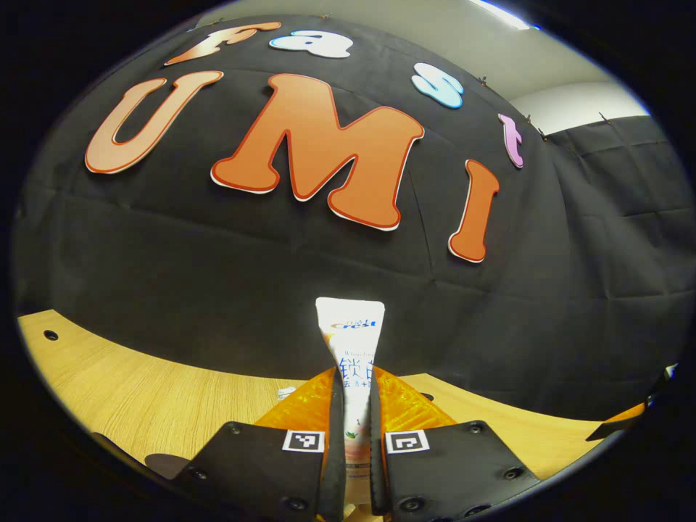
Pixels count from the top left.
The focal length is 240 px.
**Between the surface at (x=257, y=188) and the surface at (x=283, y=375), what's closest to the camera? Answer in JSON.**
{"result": "surface at (x=257, y=188)"}

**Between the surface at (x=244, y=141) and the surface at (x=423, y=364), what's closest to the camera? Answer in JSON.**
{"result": "surface at (x=244, y=141)"}

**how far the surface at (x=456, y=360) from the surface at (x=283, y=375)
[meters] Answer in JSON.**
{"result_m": 0.553}

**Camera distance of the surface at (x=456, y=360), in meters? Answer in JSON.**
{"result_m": 0.644}

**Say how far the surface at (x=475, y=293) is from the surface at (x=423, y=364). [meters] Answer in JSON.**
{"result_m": 0.296}

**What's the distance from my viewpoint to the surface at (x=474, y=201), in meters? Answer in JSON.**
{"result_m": 0.589}

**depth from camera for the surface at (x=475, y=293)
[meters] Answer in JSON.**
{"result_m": 0.642}

